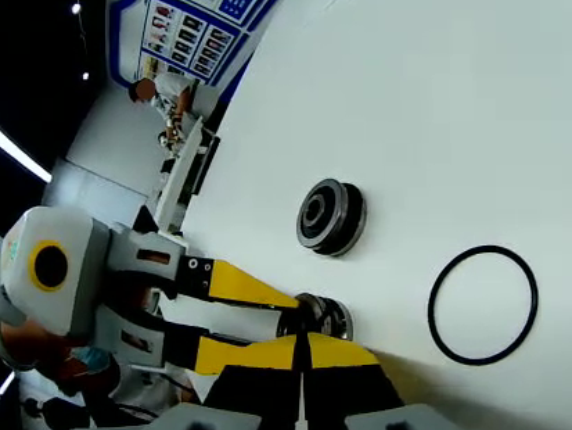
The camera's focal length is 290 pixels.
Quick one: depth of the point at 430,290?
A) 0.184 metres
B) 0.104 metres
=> B
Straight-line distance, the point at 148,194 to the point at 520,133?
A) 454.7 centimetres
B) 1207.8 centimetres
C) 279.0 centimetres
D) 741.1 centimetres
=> A
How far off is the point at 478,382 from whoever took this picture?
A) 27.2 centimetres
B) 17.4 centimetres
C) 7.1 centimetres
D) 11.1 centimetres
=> C
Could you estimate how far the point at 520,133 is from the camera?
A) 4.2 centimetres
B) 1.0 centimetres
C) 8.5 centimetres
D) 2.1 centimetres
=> C
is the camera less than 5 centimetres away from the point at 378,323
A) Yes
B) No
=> B
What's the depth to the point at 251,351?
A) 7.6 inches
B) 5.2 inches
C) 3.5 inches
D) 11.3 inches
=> C
